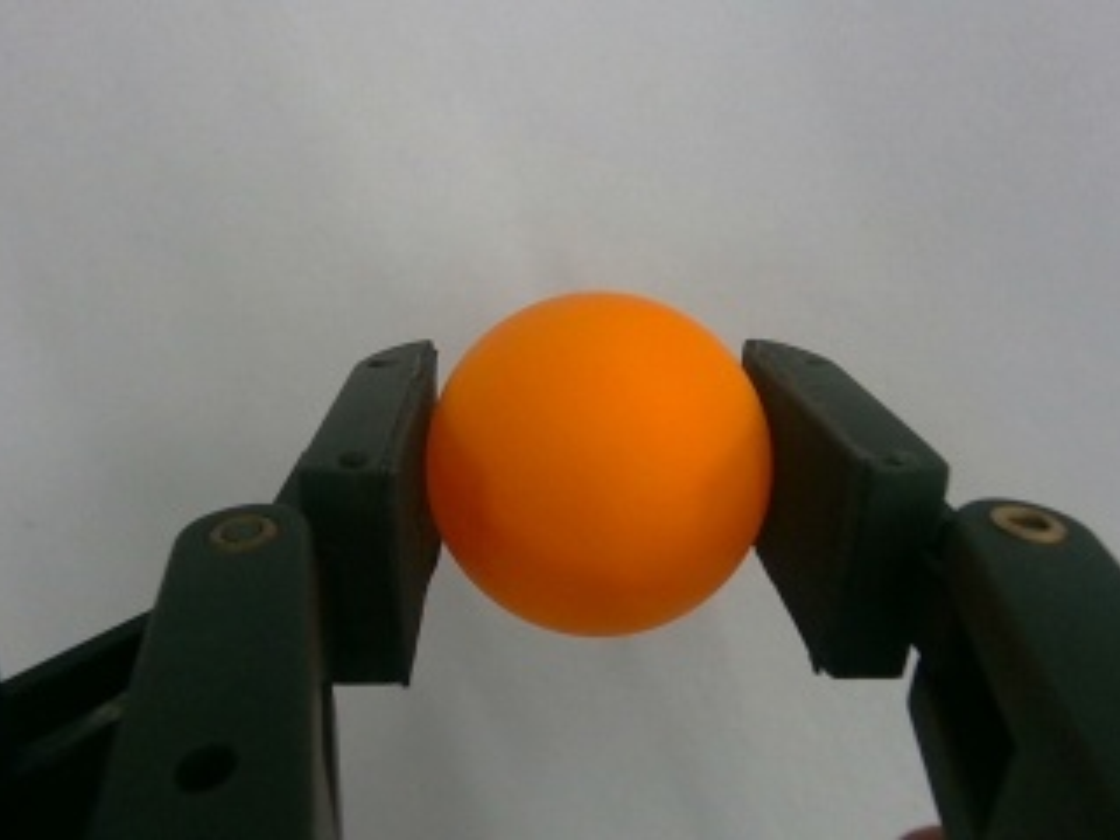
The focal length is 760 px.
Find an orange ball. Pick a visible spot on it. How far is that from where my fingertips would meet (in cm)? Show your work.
Where the fingertips would meet: pixel (594, 463), depth ≈ 11.2 cm
Orange ball: pixel (600, 453), depth ≈ 8.6 cm
Ahead = object depth - fingertip depth = 8.6 - 11.2 = -2.6 cm
Right of the fingertips ≈ -0.1 cm
Down from the fingertips ≈ -0.3 cm
Straight-line distance = √(ahead² + right² + down²) = √((-2.6)² + (-0.1)² + (-0.3)²) = 2.6 cm
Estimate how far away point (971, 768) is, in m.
0.07
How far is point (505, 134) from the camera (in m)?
0.15
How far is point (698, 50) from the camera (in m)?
0.15
